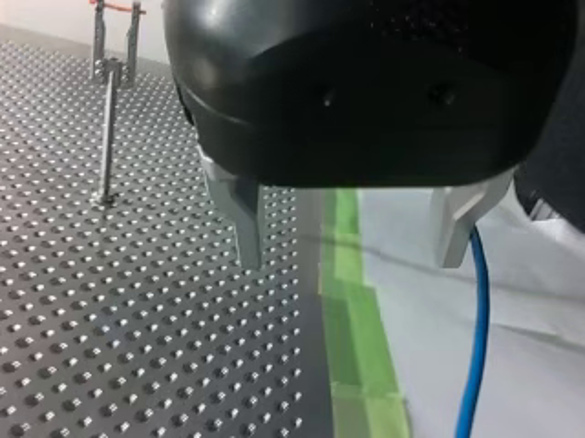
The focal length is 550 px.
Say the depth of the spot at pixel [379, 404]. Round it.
37 centimetres
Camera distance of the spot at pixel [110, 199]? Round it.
49 centimetres
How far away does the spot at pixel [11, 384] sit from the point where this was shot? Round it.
31 centimetres
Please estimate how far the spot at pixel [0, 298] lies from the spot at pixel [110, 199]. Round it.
15 centimetres
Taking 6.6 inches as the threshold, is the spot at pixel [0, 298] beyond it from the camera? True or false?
true
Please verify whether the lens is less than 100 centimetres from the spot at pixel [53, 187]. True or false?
true
